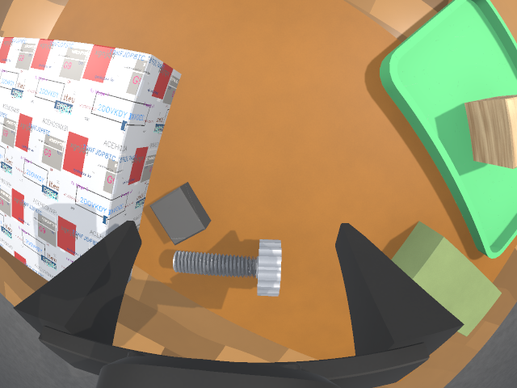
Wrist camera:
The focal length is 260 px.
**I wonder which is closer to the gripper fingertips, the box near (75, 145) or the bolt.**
The bolt.

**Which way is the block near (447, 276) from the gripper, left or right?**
Right.

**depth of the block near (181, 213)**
Approximately 16.3 cm.

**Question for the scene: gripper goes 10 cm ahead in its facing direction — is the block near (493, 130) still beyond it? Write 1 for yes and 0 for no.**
0

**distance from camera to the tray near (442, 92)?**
Approximately 15.4 cm.

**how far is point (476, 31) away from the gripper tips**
Approximately 25.5 cm.

